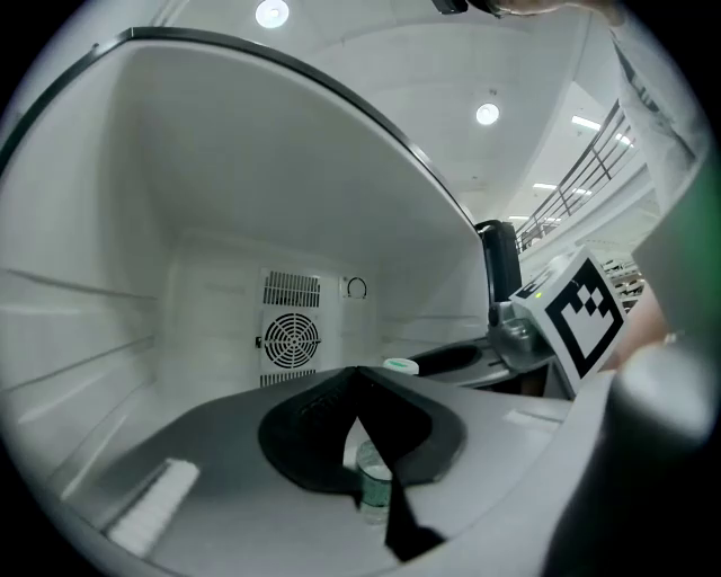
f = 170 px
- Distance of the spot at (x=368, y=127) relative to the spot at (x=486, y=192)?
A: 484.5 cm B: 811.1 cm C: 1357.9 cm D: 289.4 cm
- B
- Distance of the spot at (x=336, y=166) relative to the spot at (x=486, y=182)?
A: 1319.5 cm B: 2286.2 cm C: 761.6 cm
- C
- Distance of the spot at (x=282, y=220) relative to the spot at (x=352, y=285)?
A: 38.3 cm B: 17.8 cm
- B
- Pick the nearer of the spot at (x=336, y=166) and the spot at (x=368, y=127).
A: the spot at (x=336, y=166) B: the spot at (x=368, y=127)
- B
